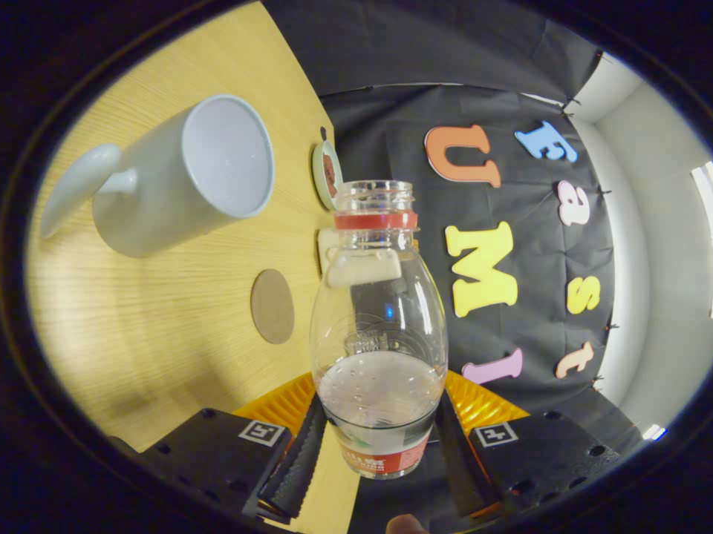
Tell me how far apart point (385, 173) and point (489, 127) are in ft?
1.877

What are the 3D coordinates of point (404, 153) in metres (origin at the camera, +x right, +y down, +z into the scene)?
(0.163, -0.479, 0.787)

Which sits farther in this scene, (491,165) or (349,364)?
(491,165)

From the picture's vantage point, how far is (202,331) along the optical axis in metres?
0.204

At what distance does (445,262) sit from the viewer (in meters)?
0.781

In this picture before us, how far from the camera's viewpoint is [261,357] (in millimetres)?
278

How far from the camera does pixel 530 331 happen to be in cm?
76.8

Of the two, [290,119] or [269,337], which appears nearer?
[269,337]

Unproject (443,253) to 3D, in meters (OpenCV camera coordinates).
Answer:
(0.289, -0.055, 0.781)

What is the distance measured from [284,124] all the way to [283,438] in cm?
61.8

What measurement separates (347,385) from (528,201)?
1.040m

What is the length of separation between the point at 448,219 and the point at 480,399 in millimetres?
784

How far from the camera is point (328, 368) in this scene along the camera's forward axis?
0.309ft

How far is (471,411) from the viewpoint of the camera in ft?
0.262

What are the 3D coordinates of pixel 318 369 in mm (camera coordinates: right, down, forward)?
(-18, 52, 99)

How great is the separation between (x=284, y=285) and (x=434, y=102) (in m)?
1.043

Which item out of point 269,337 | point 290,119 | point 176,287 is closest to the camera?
point 176,287

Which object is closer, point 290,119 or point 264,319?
point 264,319

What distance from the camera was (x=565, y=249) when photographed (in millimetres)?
769

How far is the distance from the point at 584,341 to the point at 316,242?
4.367 ft

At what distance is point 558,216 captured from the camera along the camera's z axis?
76.9 centimetres

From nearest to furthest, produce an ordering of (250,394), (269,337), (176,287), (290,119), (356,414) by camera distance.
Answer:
1. (356,414)
2. (176,287)
3. (250,394)
4. (269,337)
5. (290,119)

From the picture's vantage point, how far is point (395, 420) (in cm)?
8.6
